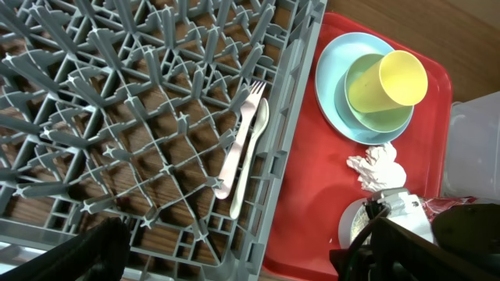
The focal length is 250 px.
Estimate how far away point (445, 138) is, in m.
0.434
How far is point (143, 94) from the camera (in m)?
0.328
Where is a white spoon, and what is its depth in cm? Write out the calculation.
Pixel: (262, 113)
Edge pixels: (234, 219), (267, 101)
Size in pixels = sqrt((267 - 234)^2 + (219 - 101)^2) = 123 px
Physical size ≈ 15.9 cm
Depth = focal length * physical size / size in pixels = 250 * 15.9 / 123 = 32.3 cm
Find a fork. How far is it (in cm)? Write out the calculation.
Pixel: (233, 158)
Edge pixels: (219, 198), (258, 81)
Size in pixels = sqrt((258 - 219)^2 + (198 - 81)^2) = 123 px
Physical size ≈ 16.7 cm
Depth = focal length * physical size / size in pixels = 250 * 16.7 / 123 = 33.9 cm
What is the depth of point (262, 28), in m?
0.338
